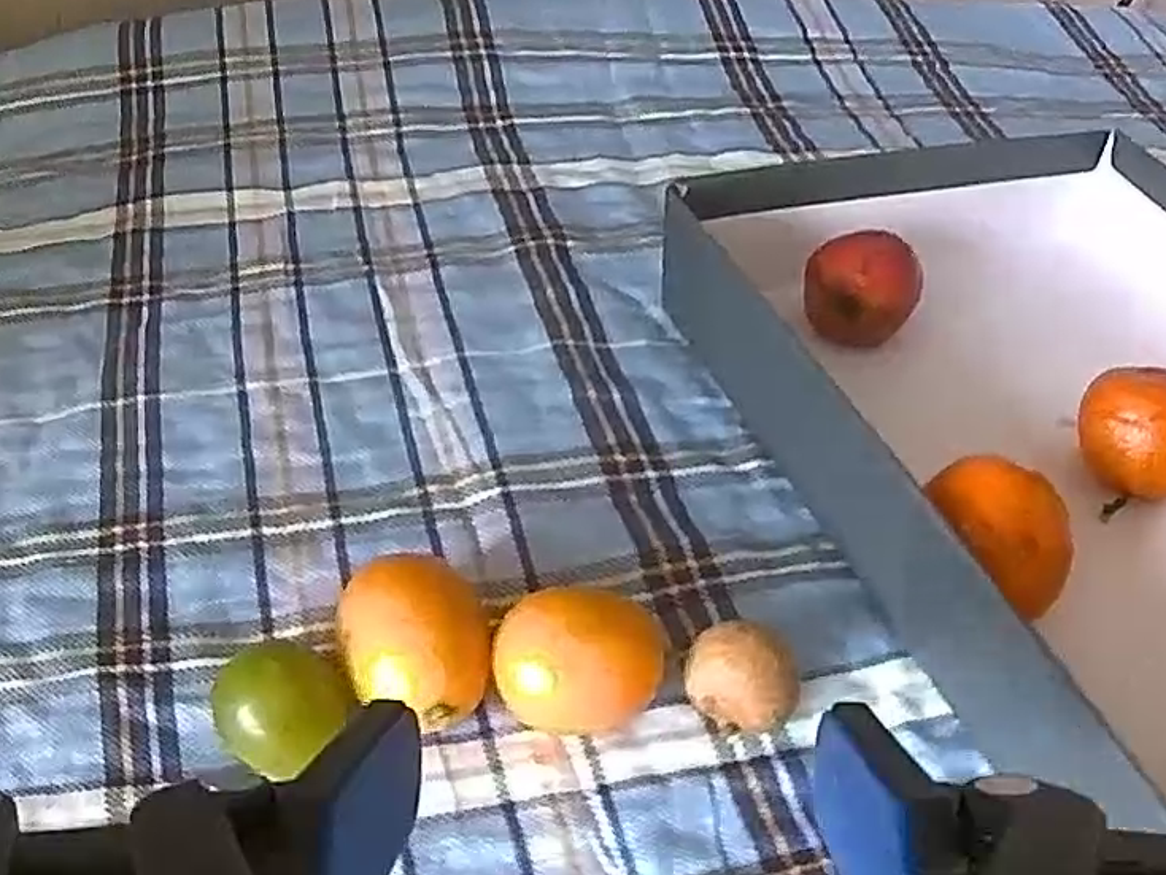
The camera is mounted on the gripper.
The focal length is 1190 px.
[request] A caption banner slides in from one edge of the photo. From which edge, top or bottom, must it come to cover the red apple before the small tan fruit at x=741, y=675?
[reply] top
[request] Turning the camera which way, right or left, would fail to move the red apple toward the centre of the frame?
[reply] left
